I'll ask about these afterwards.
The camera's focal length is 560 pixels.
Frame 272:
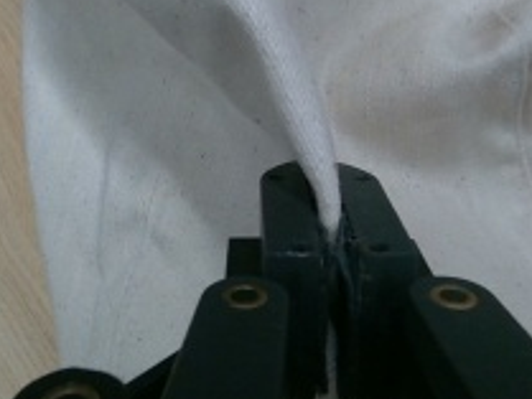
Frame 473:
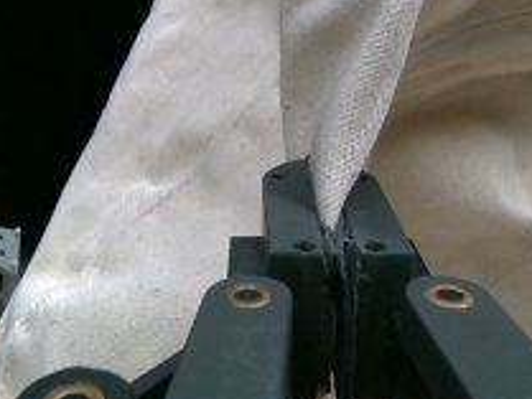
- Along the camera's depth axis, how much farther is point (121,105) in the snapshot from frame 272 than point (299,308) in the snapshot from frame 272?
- 9.3 centimeters, approximately.
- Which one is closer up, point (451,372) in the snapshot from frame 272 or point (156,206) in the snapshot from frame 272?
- It's point (451,372) in the snapshot from frame 272.
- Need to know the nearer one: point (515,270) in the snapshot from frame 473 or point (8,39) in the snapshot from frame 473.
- Pretty sure it's point (515,270) in the snapshot from frame 473.
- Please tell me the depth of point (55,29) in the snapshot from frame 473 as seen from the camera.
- That's 117.0 centimeters.
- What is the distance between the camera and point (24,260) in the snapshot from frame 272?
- The camera is 17.3 centimeters from point (24,260) in the snapshot from frame 272.
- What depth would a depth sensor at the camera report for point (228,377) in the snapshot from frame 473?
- The depth is 5.8 centimeters.
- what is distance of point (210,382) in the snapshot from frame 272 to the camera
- 5.7 centimeters from the camera.
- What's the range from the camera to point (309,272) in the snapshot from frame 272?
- Roughly 8.0 centimeters from the viewpoint.
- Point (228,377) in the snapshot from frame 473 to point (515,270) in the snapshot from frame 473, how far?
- 13.3 centimeters
